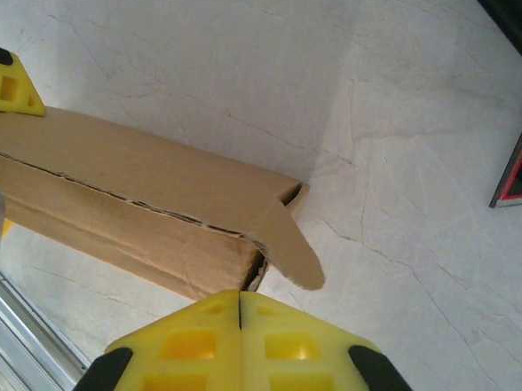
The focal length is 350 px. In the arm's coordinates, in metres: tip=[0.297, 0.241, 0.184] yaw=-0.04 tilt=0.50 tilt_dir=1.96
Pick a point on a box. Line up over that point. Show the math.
Box: pixel (142, 199)
Going straight down, the gripper lands at: (289, 224)
Gap right in the picture ~ -0.033 m
Gap up in the picture ~ 0.029 m
Picture right, in the arm's axes = (cos(yaw), sin(yaw)) = (cos(-0.04), sin(-0.04)) = (0.999, -0.040)
Picture up, in the arm's axes = (-sin(yaw), cos(yaw)) = (0.040, 0.999)
Move = gap right * picture right + gap up * picture up = -0.033 * (0.999, -0.040) + 0.029 * (0.040, 0.999) = (-0.032, 0.030) m
New position = tip + move = (0.297, 0.241) + (-0.032, 0.030) = (0.265, 0.271) m
Length of the move = sqrt((-0.032)**2 + 0.030**2) = 0.044 m
Already lined up (within 0.02 m)? 0.044 >= 0.02, so no
